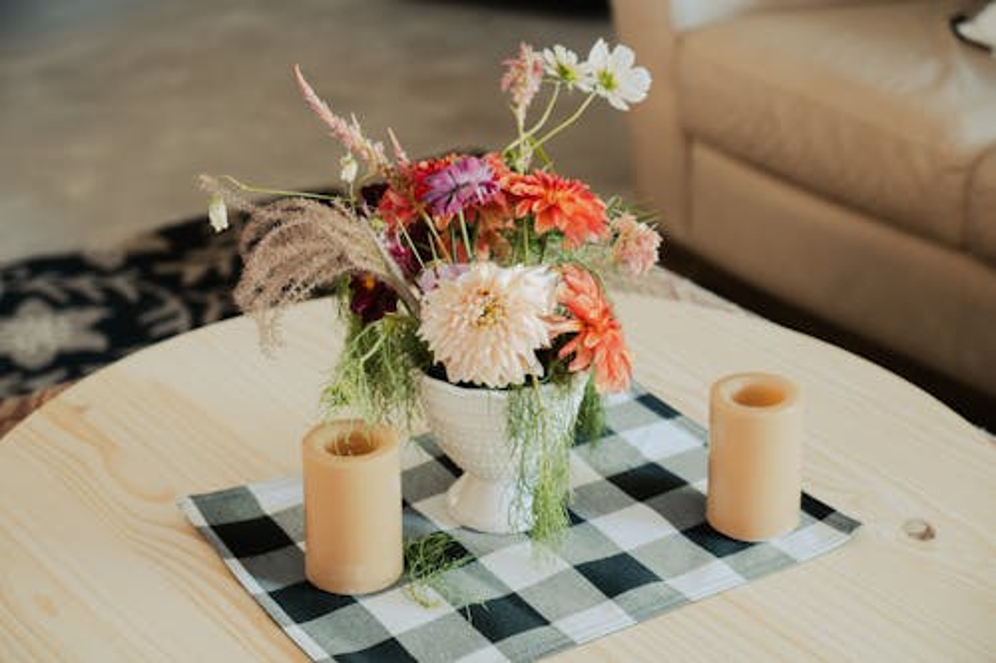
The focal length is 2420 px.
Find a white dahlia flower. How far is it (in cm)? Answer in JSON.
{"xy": [491, 323], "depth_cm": 179.8}
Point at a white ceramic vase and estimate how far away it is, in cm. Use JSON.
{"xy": [493, 450], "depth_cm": 190.8}
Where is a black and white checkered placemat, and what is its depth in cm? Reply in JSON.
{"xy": [502, 578], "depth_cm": 189.7}
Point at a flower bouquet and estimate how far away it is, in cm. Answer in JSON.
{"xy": [465, 287], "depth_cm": 180.4}
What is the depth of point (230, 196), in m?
1.830
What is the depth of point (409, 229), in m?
1.916
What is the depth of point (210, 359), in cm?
223.5
